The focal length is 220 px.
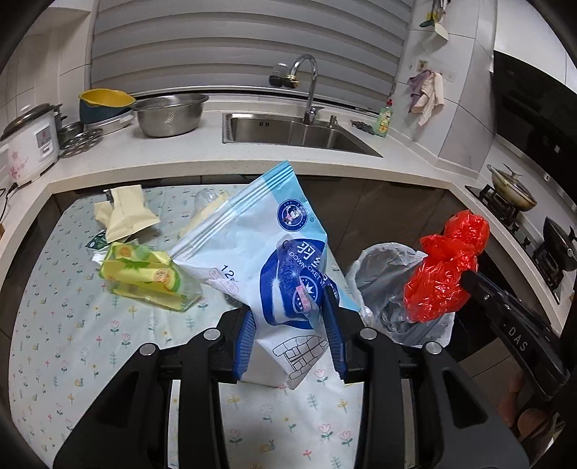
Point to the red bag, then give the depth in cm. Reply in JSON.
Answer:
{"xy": [443, 274], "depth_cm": 16.2}

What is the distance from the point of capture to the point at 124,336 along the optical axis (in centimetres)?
22.5

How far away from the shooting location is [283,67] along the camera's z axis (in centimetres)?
63.1

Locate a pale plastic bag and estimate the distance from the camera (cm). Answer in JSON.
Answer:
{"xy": [389, 288], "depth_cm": 52.2}

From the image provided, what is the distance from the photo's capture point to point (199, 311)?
0.286 metres

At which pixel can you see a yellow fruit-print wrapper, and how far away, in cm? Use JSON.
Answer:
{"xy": [144, 274], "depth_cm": 23.4}

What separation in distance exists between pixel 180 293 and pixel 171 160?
1.202 feet

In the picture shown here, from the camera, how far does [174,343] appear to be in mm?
241

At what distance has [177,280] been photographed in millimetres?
253

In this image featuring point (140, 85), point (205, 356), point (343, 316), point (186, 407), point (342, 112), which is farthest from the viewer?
point (342, 112)

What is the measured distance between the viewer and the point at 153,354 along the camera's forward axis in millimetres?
61

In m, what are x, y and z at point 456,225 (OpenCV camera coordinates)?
(0.187, -0.010, 0.199)

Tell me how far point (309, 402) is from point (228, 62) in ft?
3.857

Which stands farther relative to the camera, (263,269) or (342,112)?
(342,112)

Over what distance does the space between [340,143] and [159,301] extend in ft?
3.141

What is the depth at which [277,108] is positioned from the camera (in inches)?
37.35

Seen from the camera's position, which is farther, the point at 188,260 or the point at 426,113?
the point at 426,113

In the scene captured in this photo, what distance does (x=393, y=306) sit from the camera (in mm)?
539

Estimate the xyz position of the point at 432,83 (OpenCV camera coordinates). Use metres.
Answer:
(0.704, -0.740, 0.733)

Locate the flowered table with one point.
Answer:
(72, 342)

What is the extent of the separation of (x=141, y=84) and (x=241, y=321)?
116.4cm
